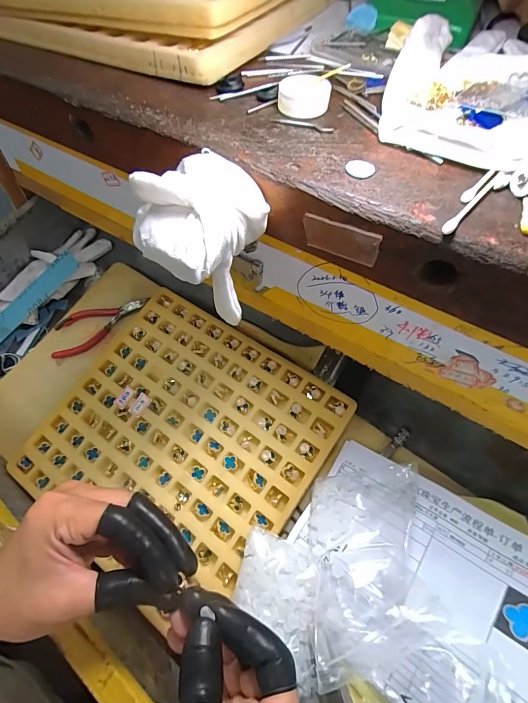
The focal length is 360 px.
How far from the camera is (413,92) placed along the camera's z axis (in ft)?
0.764

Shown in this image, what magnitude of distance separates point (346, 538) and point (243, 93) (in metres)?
0.345

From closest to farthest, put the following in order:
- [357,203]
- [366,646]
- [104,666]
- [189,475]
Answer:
[357,203] → [104,666] → [366,646] → [189,475]

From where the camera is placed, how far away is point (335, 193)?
0.188m

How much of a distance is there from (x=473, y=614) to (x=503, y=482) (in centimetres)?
13.1

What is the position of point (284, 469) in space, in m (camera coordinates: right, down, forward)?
(0.017, 0.107, 0.339)

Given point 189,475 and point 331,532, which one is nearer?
point 331,532

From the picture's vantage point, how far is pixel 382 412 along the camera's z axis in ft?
1.265

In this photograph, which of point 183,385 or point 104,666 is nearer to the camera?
point 104,666

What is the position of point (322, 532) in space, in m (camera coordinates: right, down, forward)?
(0.046, 0.149, 0.311)

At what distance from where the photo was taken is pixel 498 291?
0.178 m

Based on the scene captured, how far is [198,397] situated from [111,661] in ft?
0.698

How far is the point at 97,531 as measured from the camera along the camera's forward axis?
0.723 ft

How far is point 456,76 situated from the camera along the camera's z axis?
248 millimetres

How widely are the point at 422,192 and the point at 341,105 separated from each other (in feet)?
0.320

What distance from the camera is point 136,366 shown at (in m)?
0.393

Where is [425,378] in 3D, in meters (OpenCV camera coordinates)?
(0.115, 0.018, 0.272)

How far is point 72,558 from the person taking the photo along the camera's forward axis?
0.218 metres

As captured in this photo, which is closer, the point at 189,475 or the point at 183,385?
the point at 189,475

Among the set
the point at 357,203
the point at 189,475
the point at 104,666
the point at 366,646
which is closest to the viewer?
the point at 357,203

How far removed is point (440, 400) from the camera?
28.5 cm

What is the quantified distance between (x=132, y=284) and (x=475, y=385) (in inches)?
15.40

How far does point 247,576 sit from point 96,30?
1.439 feet
